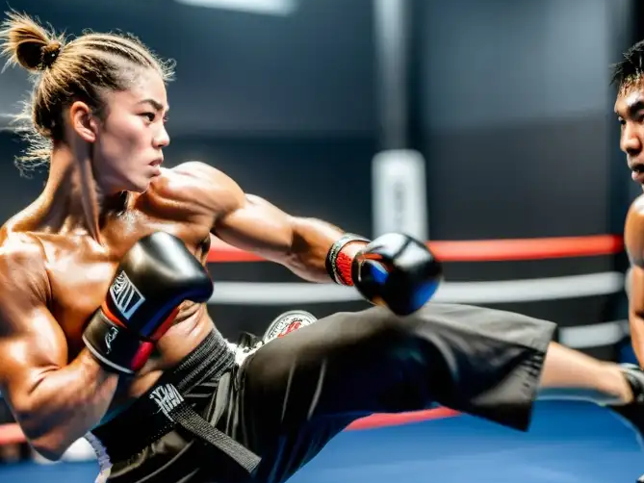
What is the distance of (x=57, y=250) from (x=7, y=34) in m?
0.49

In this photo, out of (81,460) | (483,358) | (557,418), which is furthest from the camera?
(557,418)

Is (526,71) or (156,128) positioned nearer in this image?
(156,128)

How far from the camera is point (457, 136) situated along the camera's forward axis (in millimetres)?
7453

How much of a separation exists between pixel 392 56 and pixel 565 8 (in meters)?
1.29

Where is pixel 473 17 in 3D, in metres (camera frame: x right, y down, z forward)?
(1.13, -1.67, 7.36)

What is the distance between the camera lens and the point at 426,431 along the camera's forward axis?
560cm

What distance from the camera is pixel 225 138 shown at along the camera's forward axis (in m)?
7.00

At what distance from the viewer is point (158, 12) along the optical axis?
22.4ft

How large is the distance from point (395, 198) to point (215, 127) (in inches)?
56.6

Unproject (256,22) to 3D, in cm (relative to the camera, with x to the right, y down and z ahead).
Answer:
(-48, -160, 723)

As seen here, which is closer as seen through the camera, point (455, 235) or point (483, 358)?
point (483, 358)

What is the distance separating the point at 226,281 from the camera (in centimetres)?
686

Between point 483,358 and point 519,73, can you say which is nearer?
point 483,358

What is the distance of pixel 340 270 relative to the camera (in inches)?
79.5

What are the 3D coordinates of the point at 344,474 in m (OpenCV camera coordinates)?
(0.11, 1.11, 4.61)

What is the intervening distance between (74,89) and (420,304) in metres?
0.78

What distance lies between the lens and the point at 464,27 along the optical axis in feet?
24.3

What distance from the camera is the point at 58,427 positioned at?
162 centimetres

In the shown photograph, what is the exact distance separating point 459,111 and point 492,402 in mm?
6032

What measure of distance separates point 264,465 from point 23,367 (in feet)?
1.56

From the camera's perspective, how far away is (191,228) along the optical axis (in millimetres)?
2008

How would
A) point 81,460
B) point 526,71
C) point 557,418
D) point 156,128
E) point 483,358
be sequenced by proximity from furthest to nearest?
1. point 526,71
2. point 557,418
3. point 81,460
4. point 156,128
5. point 483,358
